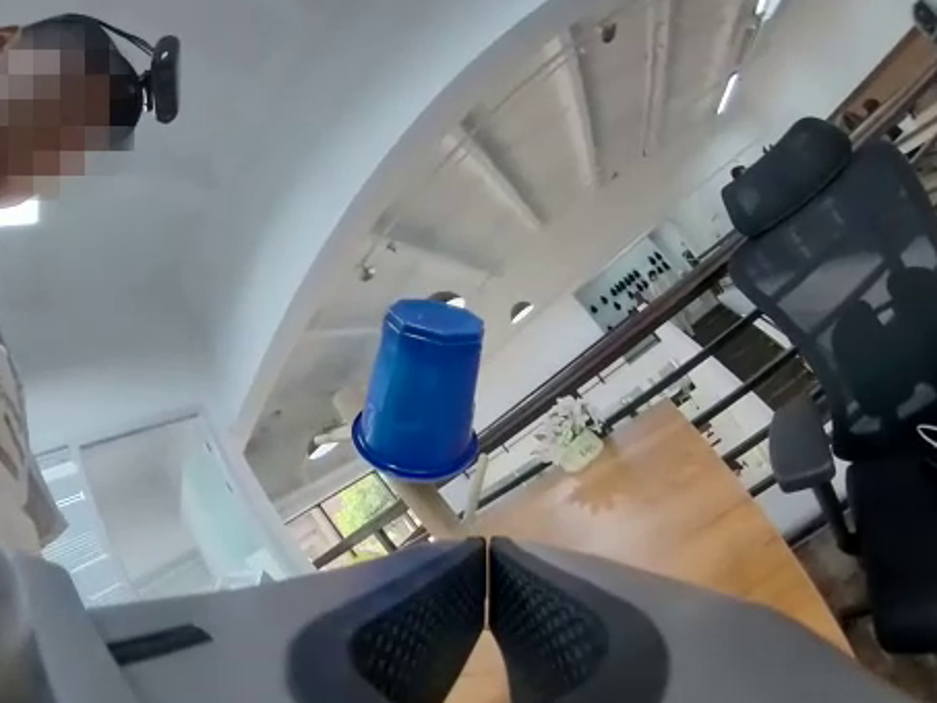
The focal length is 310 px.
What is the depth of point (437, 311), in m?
0.149
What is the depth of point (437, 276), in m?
5.108
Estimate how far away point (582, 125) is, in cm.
350.4
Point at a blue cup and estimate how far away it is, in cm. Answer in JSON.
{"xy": [422, 387], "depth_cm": 14.1}
